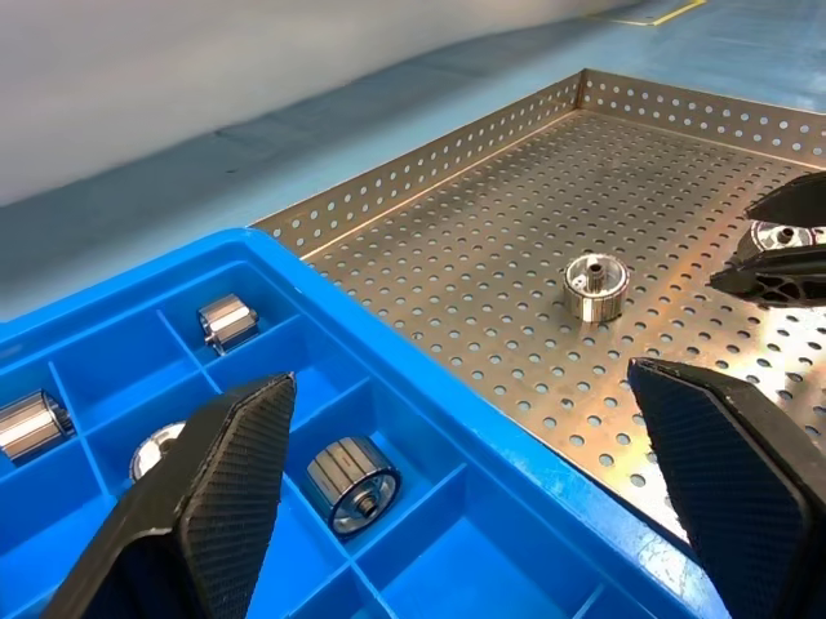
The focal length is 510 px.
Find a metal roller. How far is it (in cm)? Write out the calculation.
Location: (351, 484)
Opposite edges: (323, 450), (378, 516)
Span in pixels = √((378 − 323)² + (516 − 450)²) = 86 px
Real span ≈ 3.3 cm
Distance = focal length × real span / span in pixels = 510 × 3.3 / 86 = 19.6 cm
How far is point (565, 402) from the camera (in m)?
0.25
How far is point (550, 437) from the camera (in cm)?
23.1
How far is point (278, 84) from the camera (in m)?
0.57
